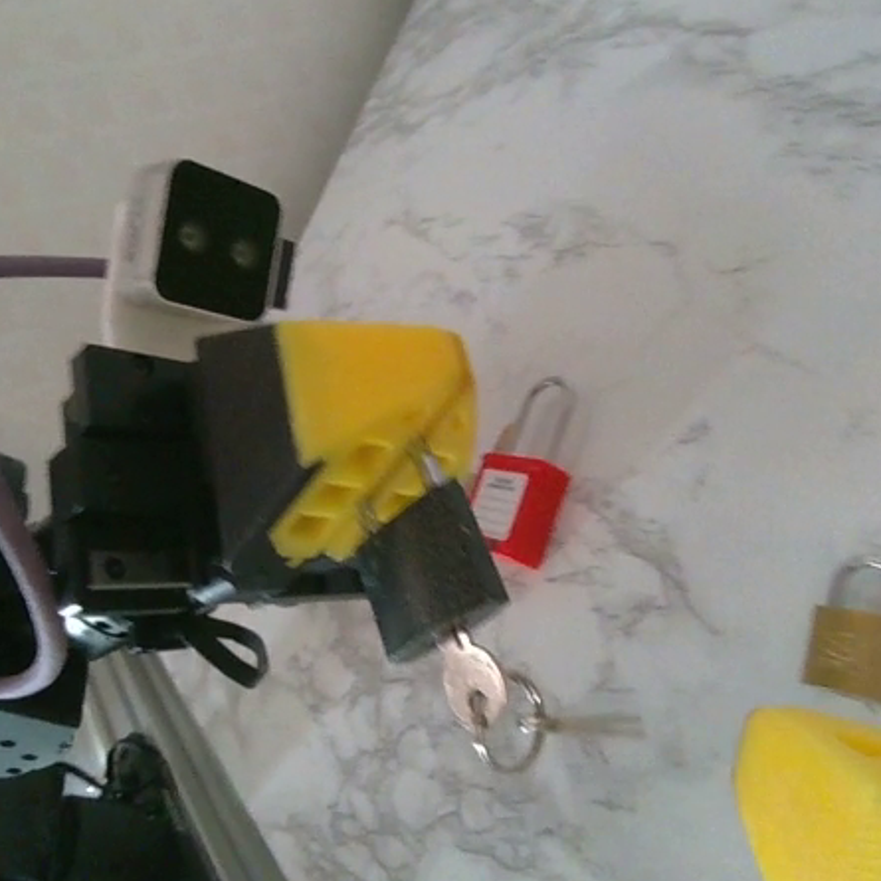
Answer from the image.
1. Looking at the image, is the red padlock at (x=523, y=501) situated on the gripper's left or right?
right
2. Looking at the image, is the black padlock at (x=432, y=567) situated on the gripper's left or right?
right
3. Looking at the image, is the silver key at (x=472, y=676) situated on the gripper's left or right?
right
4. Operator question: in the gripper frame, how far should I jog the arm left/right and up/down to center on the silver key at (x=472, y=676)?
right: 2.5 cm, down: 3.7 cm
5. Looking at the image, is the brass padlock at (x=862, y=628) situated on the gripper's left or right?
right
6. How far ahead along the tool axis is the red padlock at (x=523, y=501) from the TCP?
around 22.4 cm
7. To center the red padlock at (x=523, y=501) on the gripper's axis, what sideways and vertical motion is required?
right: 7.4 cm, down: 8.9 cm
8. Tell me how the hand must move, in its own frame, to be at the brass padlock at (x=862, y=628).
right: 14.7 cm, down: 6.7 cm, forward: 11.0 cm
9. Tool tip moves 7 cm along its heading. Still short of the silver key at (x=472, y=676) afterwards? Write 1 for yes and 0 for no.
0
